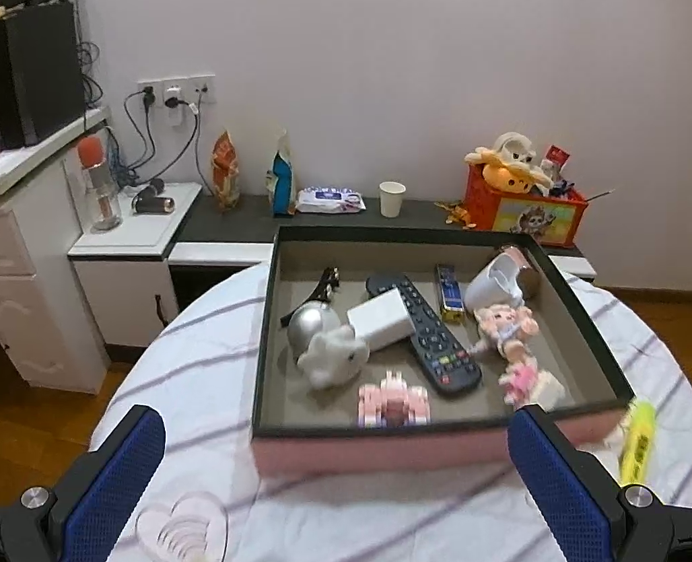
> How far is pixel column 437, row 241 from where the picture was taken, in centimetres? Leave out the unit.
42.7
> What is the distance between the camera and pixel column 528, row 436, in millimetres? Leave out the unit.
94
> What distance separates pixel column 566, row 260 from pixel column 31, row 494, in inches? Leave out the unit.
48.6
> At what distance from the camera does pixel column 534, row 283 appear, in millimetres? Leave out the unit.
405
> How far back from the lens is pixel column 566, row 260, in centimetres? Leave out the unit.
107.1
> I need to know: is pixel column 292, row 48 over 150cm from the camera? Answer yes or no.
no
